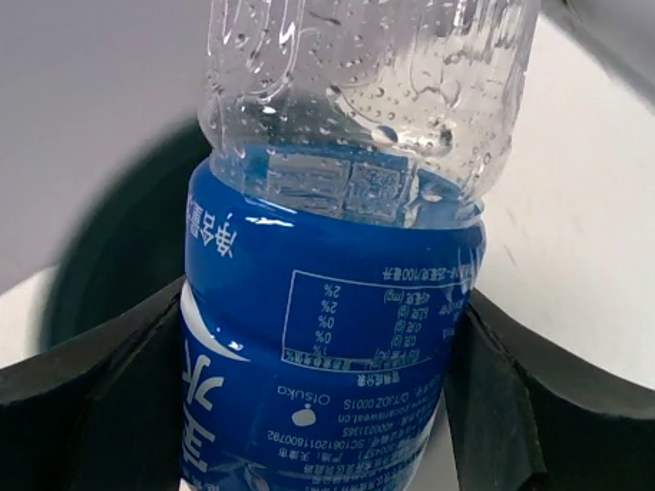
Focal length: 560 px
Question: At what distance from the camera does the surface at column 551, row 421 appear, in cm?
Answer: Looks like 6.8 centimeters.

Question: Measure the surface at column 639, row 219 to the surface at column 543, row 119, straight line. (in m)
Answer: Looks like 0.150 meters.

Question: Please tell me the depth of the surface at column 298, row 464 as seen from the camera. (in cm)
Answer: Its depth is about 10.8 centimeters.

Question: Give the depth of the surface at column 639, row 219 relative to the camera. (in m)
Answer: 0.467 meters, roughly.

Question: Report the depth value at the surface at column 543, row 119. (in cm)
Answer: Maybe 56.1 centimeters.

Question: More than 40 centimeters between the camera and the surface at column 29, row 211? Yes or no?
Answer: yes

